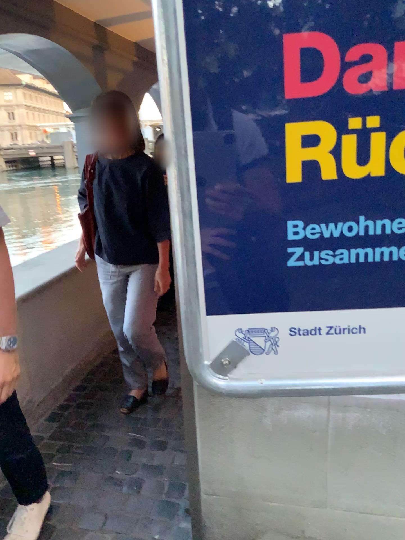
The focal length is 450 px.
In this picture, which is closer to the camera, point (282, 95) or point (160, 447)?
point (282, 95)

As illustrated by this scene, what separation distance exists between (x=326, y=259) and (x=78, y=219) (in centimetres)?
199

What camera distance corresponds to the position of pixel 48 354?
8.00ft

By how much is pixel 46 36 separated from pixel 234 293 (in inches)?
95.6

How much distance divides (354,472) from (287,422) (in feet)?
0.77

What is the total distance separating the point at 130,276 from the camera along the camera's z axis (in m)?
2.23

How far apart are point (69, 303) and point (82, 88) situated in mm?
1554

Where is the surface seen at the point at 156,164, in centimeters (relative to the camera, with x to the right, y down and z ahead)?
(-21, -46, 209)

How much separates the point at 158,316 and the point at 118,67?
1990mm

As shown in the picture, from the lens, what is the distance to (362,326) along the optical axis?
61cm

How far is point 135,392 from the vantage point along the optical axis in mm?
2424

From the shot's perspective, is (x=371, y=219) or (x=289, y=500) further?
(x=289, y=500)

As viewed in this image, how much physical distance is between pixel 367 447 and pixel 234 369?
2.64 ft

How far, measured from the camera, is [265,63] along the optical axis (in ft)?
1.72

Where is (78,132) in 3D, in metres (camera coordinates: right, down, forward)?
(-0.95, -1.01, 3.47)

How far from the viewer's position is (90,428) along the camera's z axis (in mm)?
2299

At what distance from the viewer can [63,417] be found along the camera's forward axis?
240 cm

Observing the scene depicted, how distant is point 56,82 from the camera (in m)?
3.08

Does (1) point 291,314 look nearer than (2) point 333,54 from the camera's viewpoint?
No

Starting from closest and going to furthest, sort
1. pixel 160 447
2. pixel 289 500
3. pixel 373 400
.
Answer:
pixel 373 400 < pixel 289 500 < pixel 160 447

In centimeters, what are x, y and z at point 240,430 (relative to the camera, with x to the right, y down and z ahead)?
(11, 48, 131)

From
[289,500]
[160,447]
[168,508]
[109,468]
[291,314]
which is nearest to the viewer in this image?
[291,314]

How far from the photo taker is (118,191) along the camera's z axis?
212 cm
